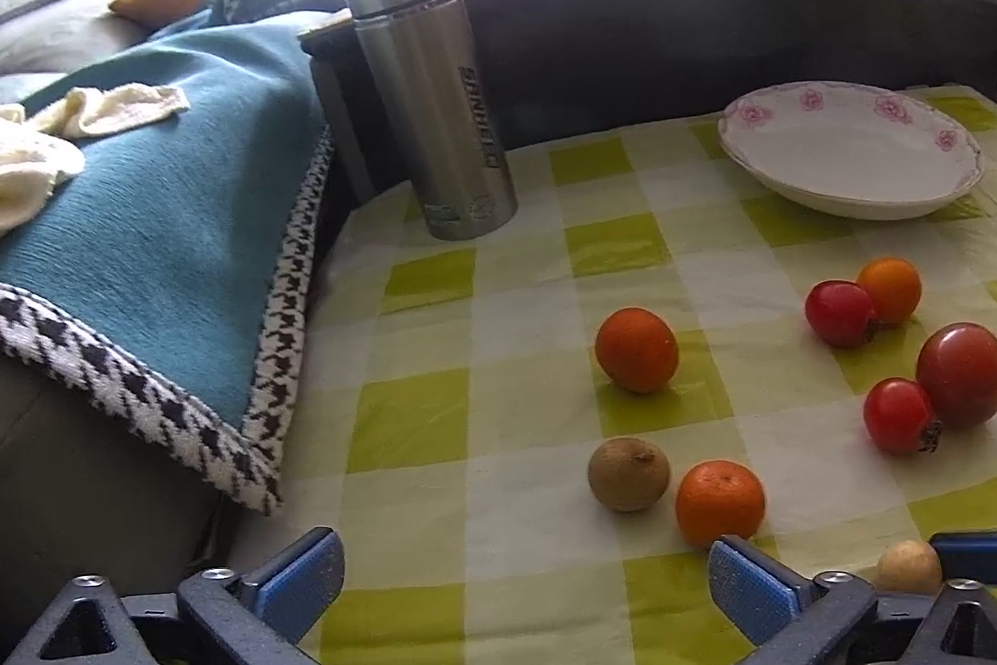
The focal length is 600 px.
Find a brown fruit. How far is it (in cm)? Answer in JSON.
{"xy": [627, 470], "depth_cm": 20.3}
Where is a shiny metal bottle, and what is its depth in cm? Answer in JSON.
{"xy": [404, 4], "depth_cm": 26.3}
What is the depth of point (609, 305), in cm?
29.8
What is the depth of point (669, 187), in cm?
36.6
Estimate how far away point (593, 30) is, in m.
0.374
